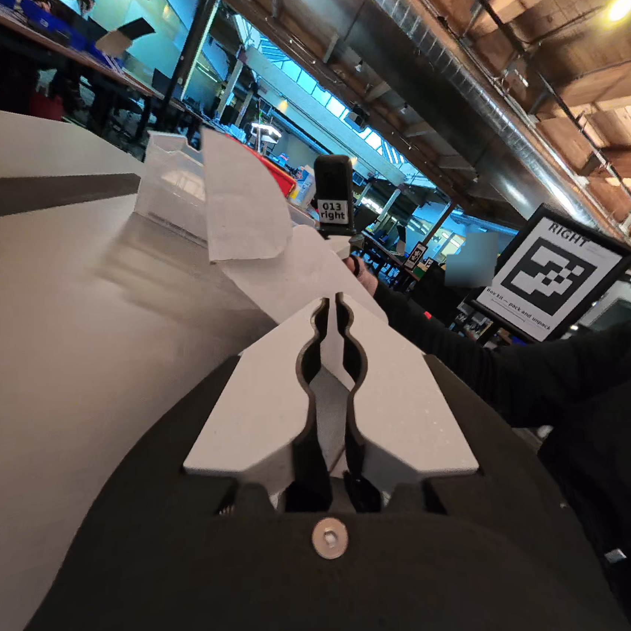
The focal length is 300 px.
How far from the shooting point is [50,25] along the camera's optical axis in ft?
7.525

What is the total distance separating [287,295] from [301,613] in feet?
0.456

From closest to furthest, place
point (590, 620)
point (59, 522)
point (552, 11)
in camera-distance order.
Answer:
1. point (590, 620)
2. point (59, 522)
3. point (552, 11)

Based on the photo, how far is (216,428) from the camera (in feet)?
0.237

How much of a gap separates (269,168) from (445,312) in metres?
1.880

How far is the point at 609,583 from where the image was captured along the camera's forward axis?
25.4 centimetres

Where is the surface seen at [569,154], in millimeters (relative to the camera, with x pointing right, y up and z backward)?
(3596, 2260, -4132)

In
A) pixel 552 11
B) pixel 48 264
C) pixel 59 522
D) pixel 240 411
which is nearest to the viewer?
pixel 240 411

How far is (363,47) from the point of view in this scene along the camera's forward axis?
3643mm

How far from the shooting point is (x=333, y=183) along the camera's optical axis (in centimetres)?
37.1

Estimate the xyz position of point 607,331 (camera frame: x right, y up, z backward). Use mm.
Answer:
(410, -23, -396)

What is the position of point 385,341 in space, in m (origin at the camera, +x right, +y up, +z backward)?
(0.024, -0.009, -0.100)

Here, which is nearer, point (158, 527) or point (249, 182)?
point (158, 527)

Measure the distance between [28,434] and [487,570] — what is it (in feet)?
0.625

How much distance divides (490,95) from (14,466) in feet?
14.873

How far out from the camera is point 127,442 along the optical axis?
0.166 meters

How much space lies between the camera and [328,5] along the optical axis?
3419 millimetres

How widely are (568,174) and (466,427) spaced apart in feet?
17.220

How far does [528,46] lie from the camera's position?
330.7cm

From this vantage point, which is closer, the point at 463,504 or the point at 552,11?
the point at 463,504

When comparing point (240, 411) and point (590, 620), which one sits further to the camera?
point (240, 411)

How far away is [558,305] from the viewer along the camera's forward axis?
0.741 m
